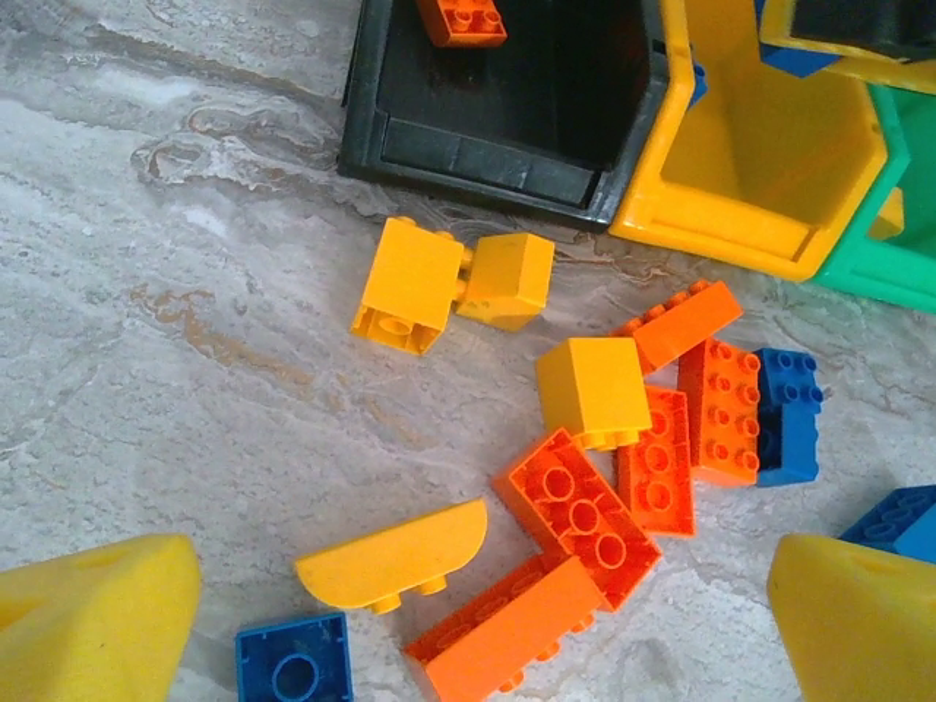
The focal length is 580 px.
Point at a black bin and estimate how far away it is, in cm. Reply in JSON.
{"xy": [483, 155], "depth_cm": 23.2}
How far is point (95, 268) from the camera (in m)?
0.205
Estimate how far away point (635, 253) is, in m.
0.297
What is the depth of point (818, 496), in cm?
28.8
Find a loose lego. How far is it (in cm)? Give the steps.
Location: (644, 426)
Opposite edges: (582, 337), (603, 450)
Size in pixels = √((603 - 582)² + (450 - 337)²) = 115 px
True size ≈ 4.5 cm
Distance = focal length · true size / size in pixels = 580 · 4.5 / 115 = 22.7 cm
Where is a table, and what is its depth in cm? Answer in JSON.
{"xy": [177, 337], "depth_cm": 20.7}
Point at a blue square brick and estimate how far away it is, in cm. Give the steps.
Location: (299, 666)
Opposite edges: (236, 656), (348, 656)
Size in pixels = 348 - 236 = 112 px
True size ≈ 3.3 cm
Distance = focal length · true size / size in pixels = 580 · 3.3 / 112 = 17.1 cm
